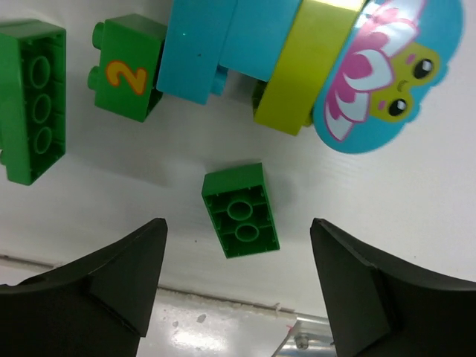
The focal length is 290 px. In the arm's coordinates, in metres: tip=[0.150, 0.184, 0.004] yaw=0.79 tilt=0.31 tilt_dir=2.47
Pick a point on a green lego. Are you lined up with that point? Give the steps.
Green lego: pixel (129, 41)
Where the gripper would land: (237, 223)
Gap right in the image ≈ -0.036 m
Gap up in the image ≈ 0.084 m
Image right, in the arm's axes = (cos(yaw), sin(yaw)) = (cos(0.79), sin(0.79)) = (0.704, 0.710)
Image up, in the arm's axes = (-sin(yaw), cos(yaw)) = (-0.710, 0.704)
Move = gap right × image right + gap up × image up = -0.036 × (0.704, 0.710) + 0.084 × (-0.710, 0.704) = (-0.085, 0.034) m
Goal = tip + move = (0.150, 0.184) + (-0.085, 0.034) = (0.065, 0.218) m
Length of the move = √((-0.085)² + 0.034²) = 0.092 m
Lined up (within 0.02 m)? 0.092 ≥ 0.02, so no
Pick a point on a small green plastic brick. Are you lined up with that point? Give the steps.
Small green plastic brick: pixel (233, 193)
Where the gripper would land: (237, 223)
Gap right in the image ≈ -0.003 m
Gap up in the image ≈ 0.014 m
Image right, in the arm's axes = (cos(yaw), sin(yaw)) = (cos(0.79), sin(0.79)) = (0.704, 0.710)
Image up, in the arm's axes = (-sin(yaw), cos(yaw)) = (-0.710, 0.704)
Move = gap right × image right + gap up × image up = -0.003 × (0.704, 0.710) + 0.014 × (-0.710, 0.704) = (-0.012, 0.008) m
Goal = tip + move = (0.150, 0.184) + (-0.012, 0.008) = (0.138, 0.192) m
Length of the move = √((-0.012)² + 0.008²) = 0.014 m
Lined up (within 0.02 m)? 0.014 < 0.02, so yes
